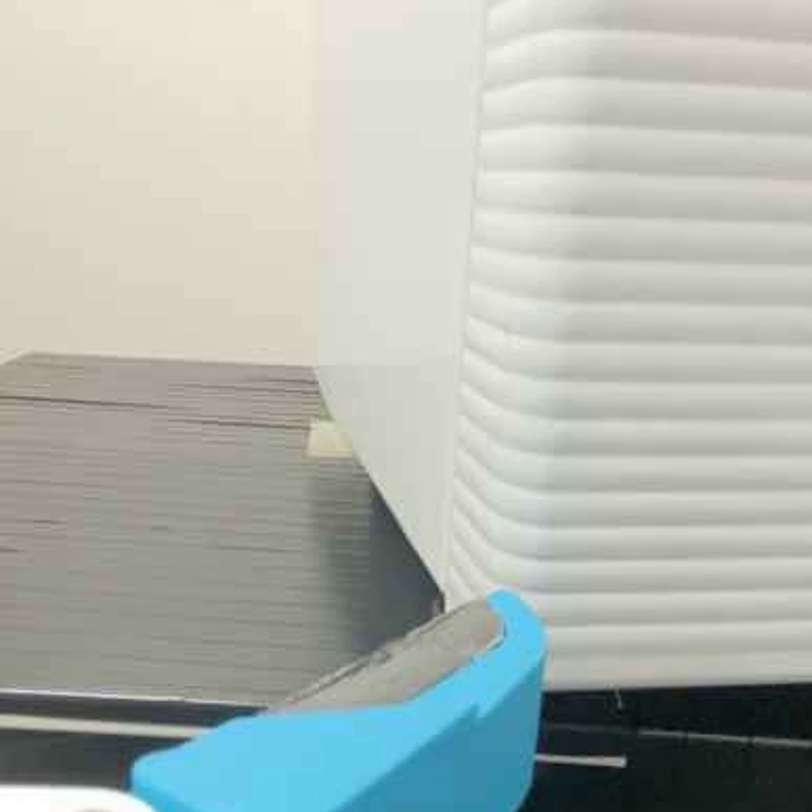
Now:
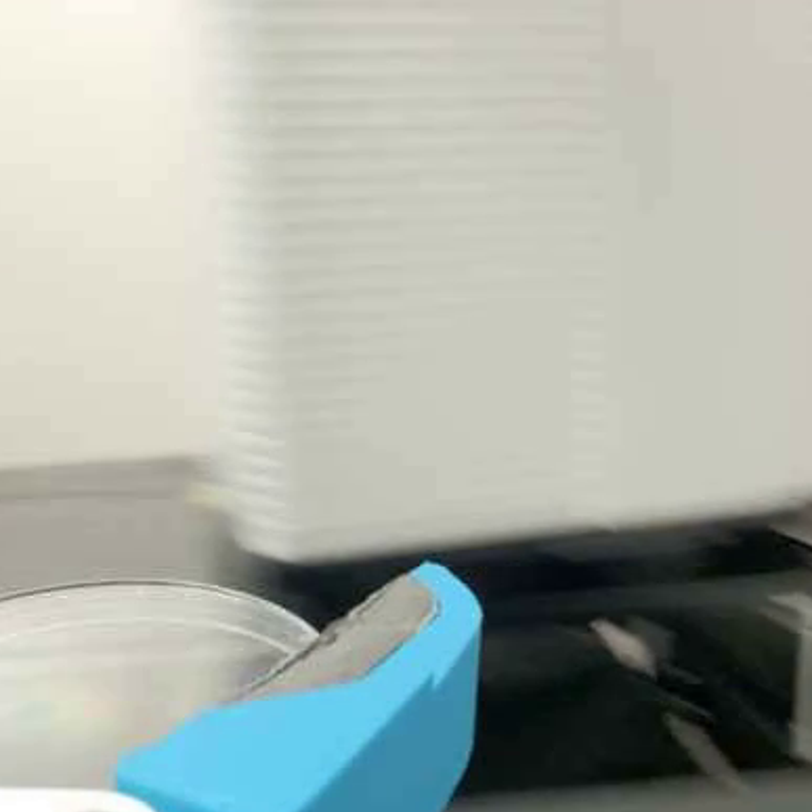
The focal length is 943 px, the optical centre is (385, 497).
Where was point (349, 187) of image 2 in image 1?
[743, 67]
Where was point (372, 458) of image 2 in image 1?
[675, 540]
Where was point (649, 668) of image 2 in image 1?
hidden
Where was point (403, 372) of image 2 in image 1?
[759, 406]
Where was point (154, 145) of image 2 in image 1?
out of view
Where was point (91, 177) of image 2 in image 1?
[184, 26]
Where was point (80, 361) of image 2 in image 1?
[150, 251]
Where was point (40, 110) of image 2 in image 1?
out of view
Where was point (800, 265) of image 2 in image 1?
out of view
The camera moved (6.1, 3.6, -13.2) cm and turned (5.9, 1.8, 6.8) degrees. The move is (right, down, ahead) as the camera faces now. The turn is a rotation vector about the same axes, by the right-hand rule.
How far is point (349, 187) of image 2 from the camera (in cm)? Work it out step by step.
Match in image 1: (743, 67)
Lens distortion: small
Corrected for the turn = (743, 67) rotated by (-5.9, -1.8, -6.8) degrees = (651, 148)
Disparity in x = 651 - 349 = 302 px
Pixels from centre = 651 - 385 = 266 px
Depth = (focal length * move right - pixels from centre * move ahead) / disparity = (943 * 6.1 - 266 * (-13.2)) / 302 = (5752.3 - (-3511.2)) / 302 = 9263.5 / 302 = 30.7 cm
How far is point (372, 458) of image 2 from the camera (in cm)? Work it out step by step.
Match in image 1: (675, 540)
Lens distortion: small
Corrected for the turn = (675, 540) rotated by (-5.9, -1.8, -6.8) degrees = (654, 604)
Disparity in x = 654 - 372 = 282 px
Pixels from centre = 654 - 385 = 269 px
Depth = (focal length * move right - pixels from centre * move ahead) / disparity = (943 * 6.1 - 269 * (-13.2)) / 282 = (5752.3 - (-3550.8)) / 282 = 9303.1 / 282 = 33.0 cm
